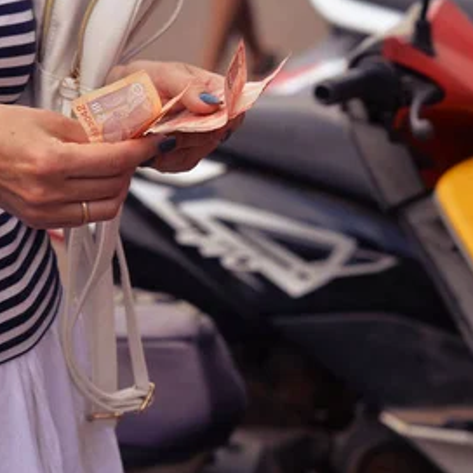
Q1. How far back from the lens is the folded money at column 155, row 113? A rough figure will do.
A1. 165 centimeters

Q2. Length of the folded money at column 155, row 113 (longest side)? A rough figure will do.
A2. 16 centimeters

